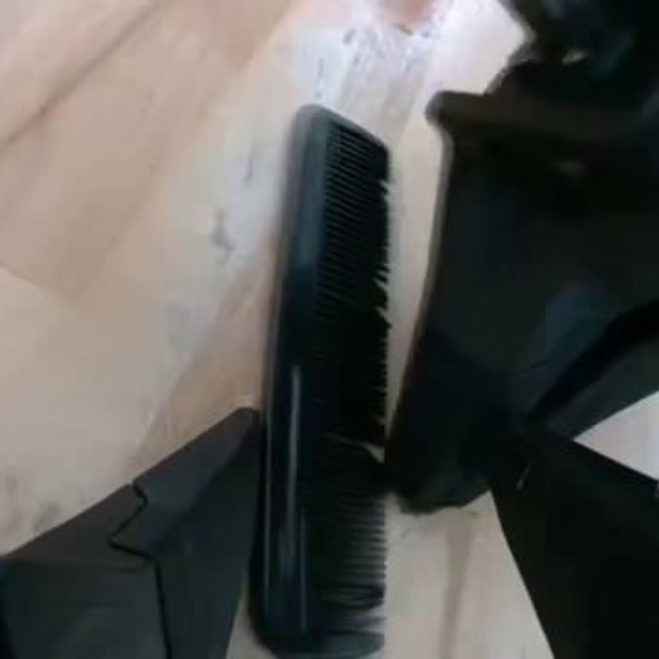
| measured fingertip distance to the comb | 1 cm |
